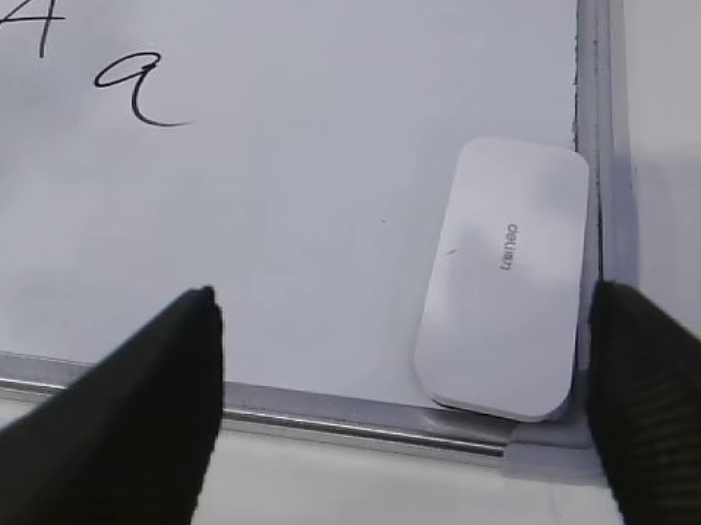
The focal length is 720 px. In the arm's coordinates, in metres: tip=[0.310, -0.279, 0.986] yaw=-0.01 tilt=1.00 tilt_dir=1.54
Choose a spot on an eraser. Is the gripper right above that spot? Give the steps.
Eraser: pixel (507, 277)
Spot straight below the gripper: (380, 513)
Error right in the picture: about 0.052 m
Error up in the picture: about 0.086 m
Picture right, in the arm's axes = (cos(yaw), sin(yaw)) = (cos(-0.01), sin(-0.01)) = (1.000, -0.010)
Picture up, in the arm's axes = (-sin(yaw), cos(yaw)) = (0.010, 1.000)
Move = error right * picture right + error up * picture up = 0.052 * (1.000, -0.010) + 0.086 * (0.010, 1.000) = (0.053, 0.085) m
Goal = tip + move = (0.310, -0.279) + (0.053, 0.085) = (0.363, -0.194) m
Distance to move = sqrt(0.053^2 + 0.085^2) = 0.100 m
Lined up (within 0.02 m)? 0.100 >= 0.02, so no
